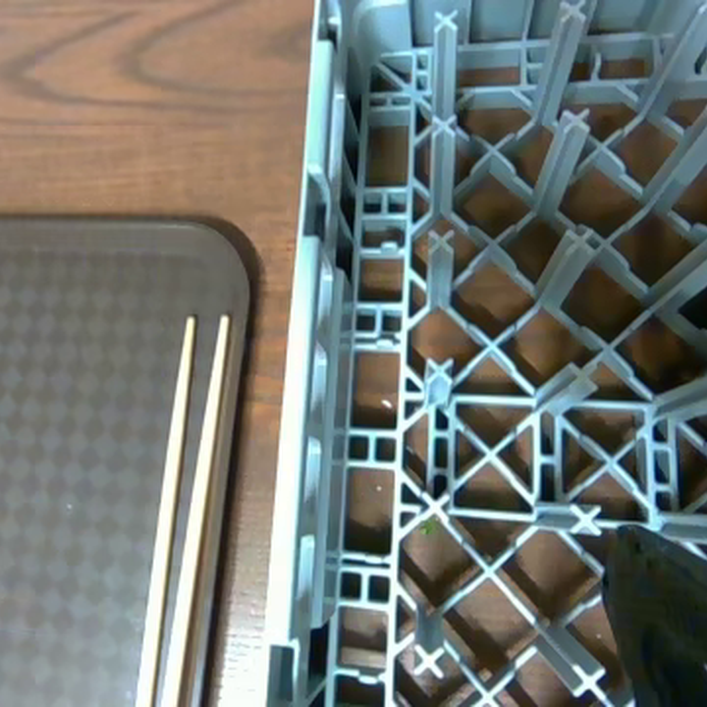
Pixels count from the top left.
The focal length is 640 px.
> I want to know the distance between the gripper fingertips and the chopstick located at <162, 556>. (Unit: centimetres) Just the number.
26.7
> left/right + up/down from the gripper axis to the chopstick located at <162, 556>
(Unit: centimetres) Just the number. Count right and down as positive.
(-6.5, 17.2)
